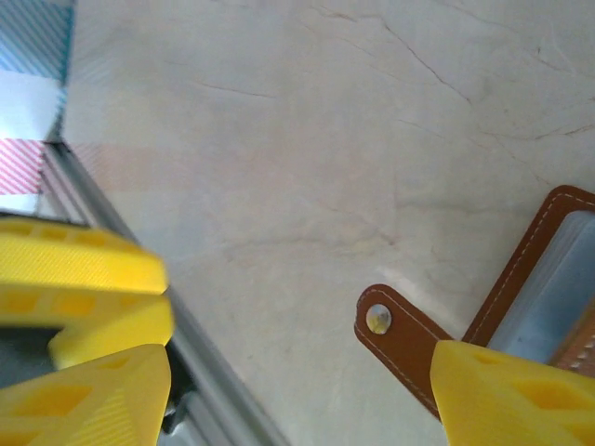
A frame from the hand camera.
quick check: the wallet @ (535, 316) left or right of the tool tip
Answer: Right
